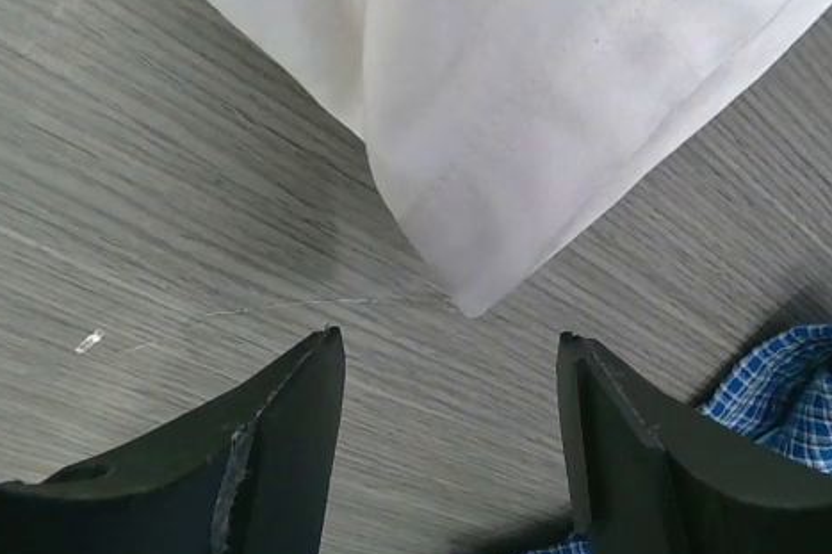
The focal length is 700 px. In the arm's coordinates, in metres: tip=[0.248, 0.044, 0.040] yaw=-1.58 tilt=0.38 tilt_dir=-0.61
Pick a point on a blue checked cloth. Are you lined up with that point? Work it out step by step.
Blue checked cloth: at (809, 394)
Where the gripper would land: (429, 278)
Gap right in the image ≈ 0.102 m
Gap up in the image ≈ -0.038 m
Image right, in the arm's axes = (cos(yaw), sin(yaw)) = (cos(-1.58), sin(-1.58)) = (-0.009, -1.000)
Image up, in the arm's axes = (-sin(yaw), cos(yaw)) = (1.000, -0.009)
Move = gap right × image right + gap up × image up = 0.102 × (-0.009, -1.000) + (-0.038) × (1.000, -0.009) = (-0.039, -0.102) m
New position = tip + move = (0.248, 0.044) + (-0.039, -0.102) = (0.209, -0.058) m
Distance to move = √((-0.039)² + (-0.102)²) = 0.109 m
Lined up (within 0.02 m)? 0.109 ≥ 0.02, so no
